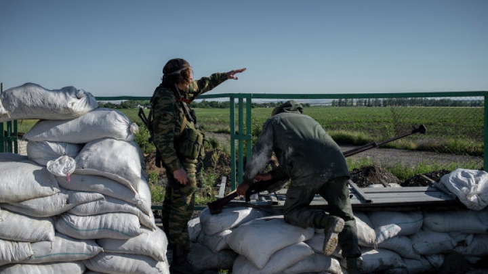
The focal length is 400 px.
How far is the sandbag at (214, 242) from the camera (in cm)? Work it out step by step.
Endpoints: (197, 240), (227, 238)
True size ≈ 29.2 cm
Size in pixels = sqrt((227 - 197)^2 + (240 - 238)^2) = 30 px
Distance from the camera = focal length * true size / size in pixels = 400 * 29.2 / 30 = 389.3 cm
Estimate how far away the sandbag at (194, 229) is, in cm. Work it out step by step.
Endpoints: (193, 218), (195, 241)
True size ≈ 24.3 cm
Size in pixels = sqrt((195 - 193)^2 + (241 - 218)^2) = 23 px
Distance from the camera = focal length * true size / size in pixels = 400 * 24.3 / 23 = 422.6 cm
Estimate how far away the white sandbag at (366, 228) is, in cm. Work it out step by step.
Endpoints: (363, 213), (368, 247)
True size ≈ 31.7 cm
Size in pixels = sqrt((368 - 363)^2 + (247 - 213)^2) = 34 px
Distance from the camera = focal length * true size / size in pixels = 400 * 31.7 / 34 = 372.9 cm
